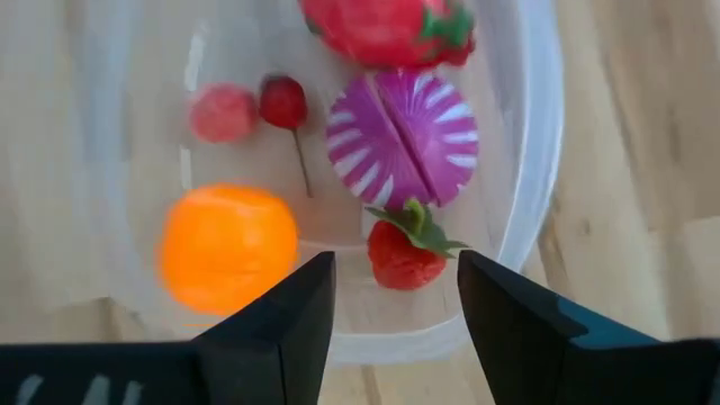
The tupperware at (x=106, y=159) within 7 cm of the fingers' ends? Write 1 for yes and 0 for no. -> 0
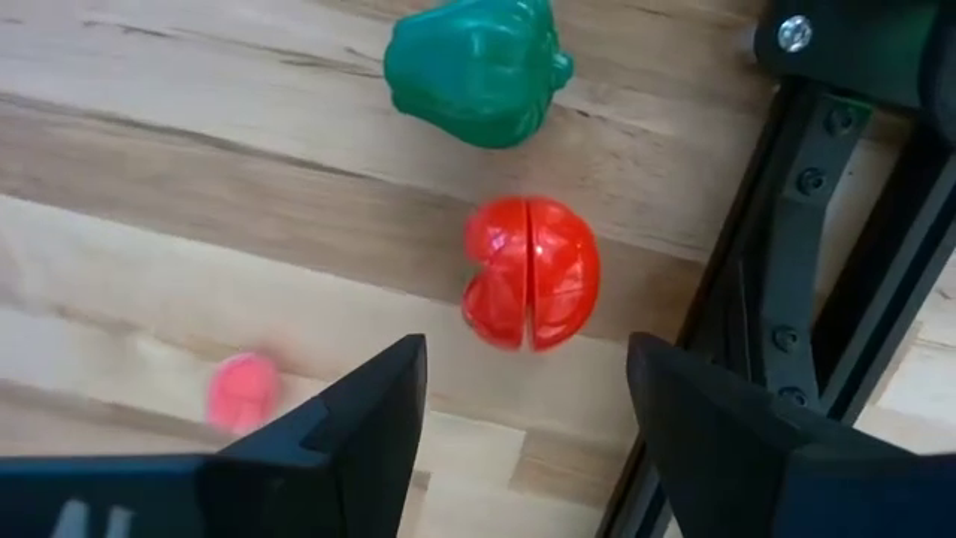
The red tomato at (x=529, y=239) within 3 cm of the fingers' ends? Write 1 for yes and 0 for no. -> 0
